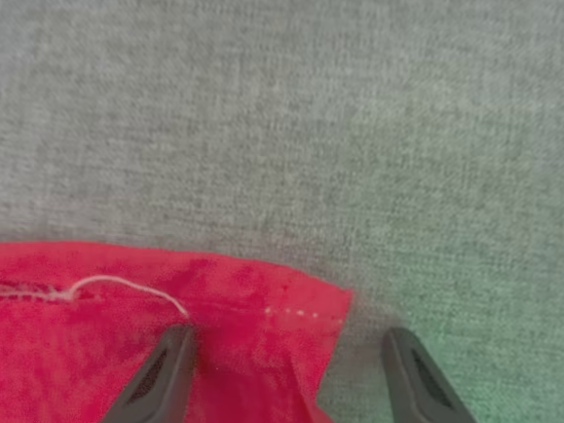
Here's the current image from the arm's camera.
<question>Depth to the spot at <100, 157>, please. Use a full sentence.</question>
<answer>In camera coordinates, the spot at <100, 157> has a depth of 0.104 metres.</answer>
<question>Depth to the spot at <172, 201>, please. Use a full sentence.</question>
<answer>In camera coordinates, the spot at <172, 201> has a depth of 0.103 metres.</answer>
<question>Depth to the spot at <16, 231>, please. Use a full sentence.</question>
<answer>In camera coordinates, the spot at <16, 231> has a depth of 0.101 metres.</answer>
